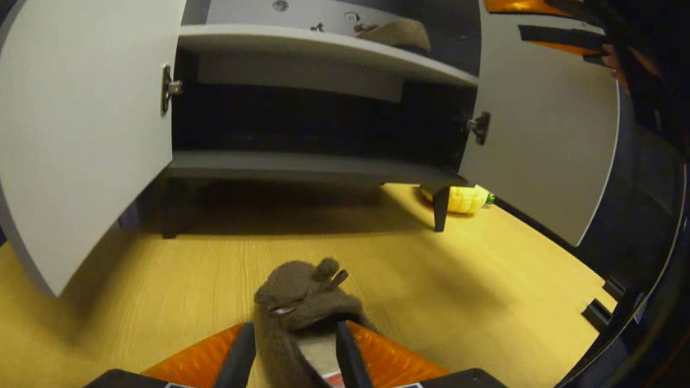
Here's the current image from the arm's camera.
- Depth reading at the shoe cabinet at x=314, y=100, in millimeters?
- 585 millimetres
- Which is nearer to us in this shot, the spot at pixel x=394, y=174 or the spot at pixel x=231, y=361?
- The spot at pixel x=231, y=361
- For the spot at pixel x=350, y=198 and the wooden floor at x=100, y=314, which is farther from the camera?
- The spot at pixel x=350, y=198
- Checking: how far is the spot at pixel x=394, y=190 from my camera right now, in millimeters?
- 657 millimetres
